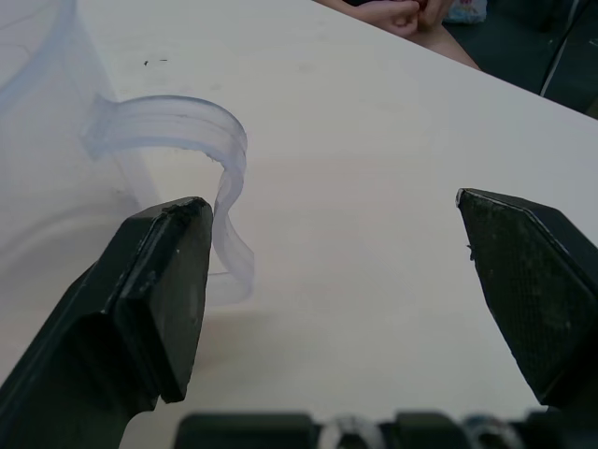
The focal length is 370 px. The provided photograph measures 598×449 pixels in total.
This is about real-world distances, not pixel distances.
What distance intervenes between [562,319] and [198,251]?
0.072 m

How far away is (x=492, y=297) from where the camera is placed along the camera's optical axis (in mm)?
82

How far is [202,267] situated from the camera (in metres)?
0.087

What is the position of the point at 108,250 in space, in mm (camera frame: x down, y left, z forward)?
(5, 33, 64)

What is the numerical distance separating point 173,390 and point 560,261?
0.241ft

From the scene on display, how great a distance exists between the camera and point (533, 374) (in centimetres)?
6.9

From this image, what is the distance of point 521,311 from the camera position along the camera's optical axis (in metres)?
0.072

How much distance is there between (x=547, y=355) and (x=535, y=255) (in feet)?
0.059

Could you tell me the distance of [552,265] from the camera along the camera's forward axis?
6.4 centimetres

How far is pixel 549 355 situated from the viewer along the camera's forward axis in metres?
0.065

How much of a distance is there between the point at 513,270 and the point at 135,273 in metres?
0.072

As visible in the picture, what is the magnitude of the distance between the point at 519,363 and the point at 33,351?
0.086m

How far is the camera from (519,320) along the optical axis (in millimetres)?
73

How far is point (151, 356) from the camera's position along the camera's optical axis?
0.203 feet

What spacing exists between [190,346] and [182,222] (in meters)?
0.025

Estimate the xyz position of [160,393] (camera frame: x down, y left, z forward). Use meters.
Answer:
(0.032, 0.026, 0.068)

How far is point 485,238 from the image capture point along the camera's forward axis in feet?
0.281

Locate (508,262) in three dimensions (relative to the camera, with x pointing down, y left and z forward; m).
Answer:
(0.008, -0.044, 0.076)
